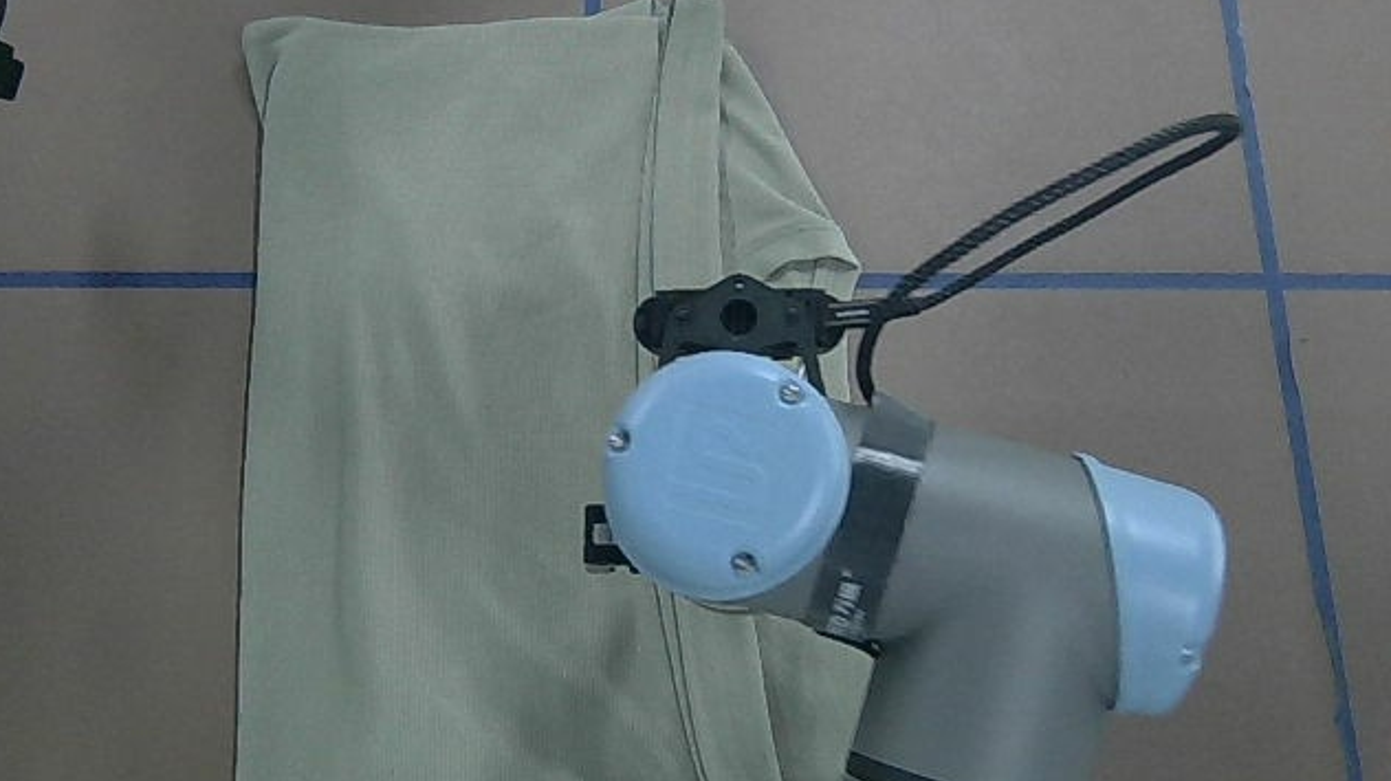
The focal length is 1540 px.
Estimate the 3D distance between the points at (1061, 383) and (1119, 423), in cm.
3.9
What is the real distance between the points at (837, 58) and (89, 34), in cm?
46.4
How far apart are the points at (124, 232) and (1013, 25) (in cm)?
56.2
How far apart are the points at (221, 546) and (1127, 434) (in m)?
0.507
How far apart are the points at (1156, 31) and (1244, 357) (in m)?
0.228
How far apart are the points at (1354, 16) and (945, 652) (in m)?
0.702
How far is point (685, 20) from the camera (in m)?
0.931
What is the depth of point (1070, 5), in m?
0.972
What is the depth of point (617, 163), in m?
0.914
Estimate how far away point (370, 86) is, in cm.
92.2
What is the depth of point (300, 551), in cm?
83.0
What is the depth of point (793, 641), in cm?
81.5
